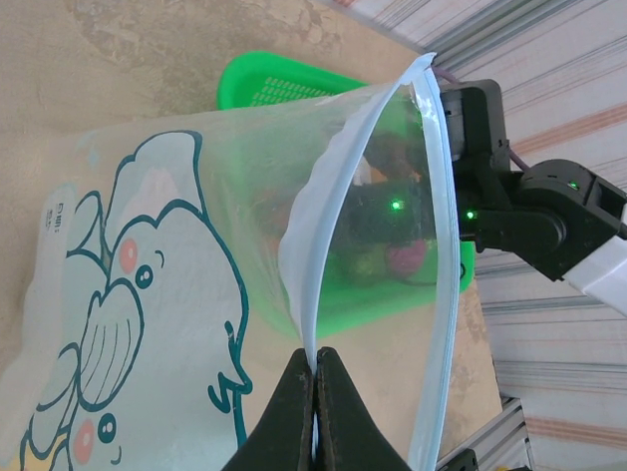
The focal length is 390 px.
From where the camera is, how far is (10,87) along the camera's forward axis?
301mm

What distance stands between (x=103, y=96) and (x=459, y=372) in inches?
24.73

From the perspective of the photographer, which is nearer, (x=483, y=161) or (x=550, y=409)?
(x=483, y=161)

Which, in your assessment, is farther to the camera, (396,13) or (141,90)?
(396,13)

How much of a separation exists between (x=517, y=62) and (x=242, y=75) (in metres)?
0.64

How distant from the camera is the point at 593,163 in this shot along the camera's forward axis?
2.180 ft

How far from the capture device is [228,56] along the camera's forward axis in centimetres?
45.4

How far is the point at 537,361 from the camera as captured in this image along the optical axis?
0.73m

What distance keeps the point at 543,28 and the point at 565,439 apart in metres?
0.75

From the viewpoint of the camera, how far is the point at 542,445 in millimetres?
734

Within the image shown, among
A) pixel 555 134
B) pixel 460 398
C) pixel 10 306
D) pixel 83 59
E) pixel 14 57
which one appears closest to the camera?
pixel 10 306

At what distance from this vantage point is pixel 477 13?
0.75 metres

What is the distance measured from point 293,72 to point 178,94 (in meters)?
0.12

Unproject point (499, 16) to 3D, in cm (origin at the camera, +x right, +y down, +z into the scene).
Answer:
(36.0, -42.2, 74.3)

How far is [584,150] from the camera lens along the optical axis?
67.2cm

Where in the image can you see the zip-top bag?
(173, 254)

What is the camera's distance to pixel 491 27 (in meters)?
0.76

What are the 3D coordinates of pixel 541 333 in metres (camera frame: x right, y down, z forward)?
(0.428, 0.184, 0.729)
